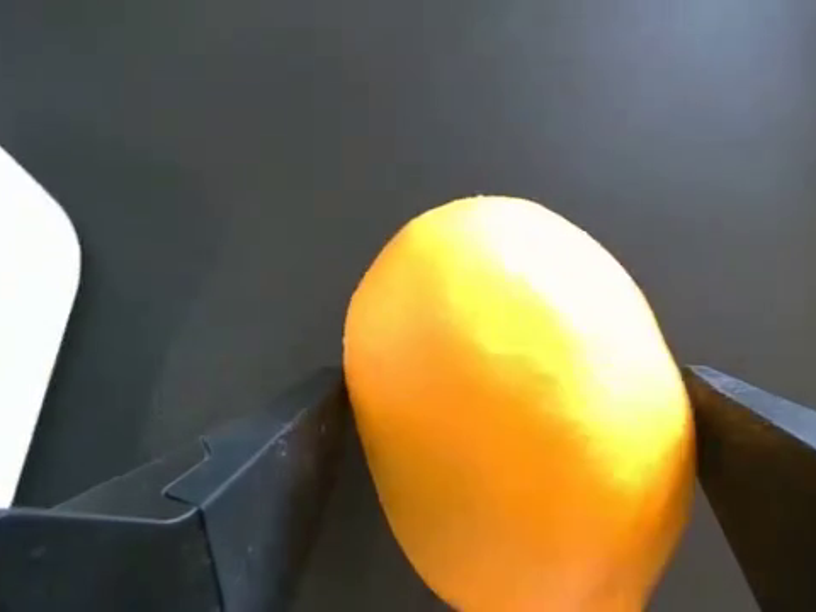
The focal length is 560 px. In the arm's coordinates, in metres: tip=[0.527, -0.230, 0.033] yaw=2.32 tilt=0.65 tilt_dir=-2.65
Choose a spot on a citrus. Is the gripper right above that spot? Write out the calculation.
Citrus: pixel (519, 400)
Spot straight below the gripper: (530, 400)
Gap right in the image ≈ -0.008 m
Gap up in the image ≈ -0.003 m
Image right, in the arm's axes = (cos(yaw), sin(yaw)) = (cos(2.32), sin(2.32)) = (-0.681, 0.732)
Image up, in the arm's axes = (-sin(yaw), cos(yaw)) = (-0.732, -0.681)
Move = gap right * image right + gap up * image up = -0.008 * (-0.681, 0.732) + (-0.003) * (-0.732, -0.681) = (0.008, -0.004) m
New position = tip + move = (0.527, -0.230) + (0.008, -0.004) = (0.535, -0.234) m
Length of the move = sqrt(0.008^2 + (-0.004)^2) = 0.009 m
Lined up (within 0.02 m)? 0.009 < 0.02, so yes
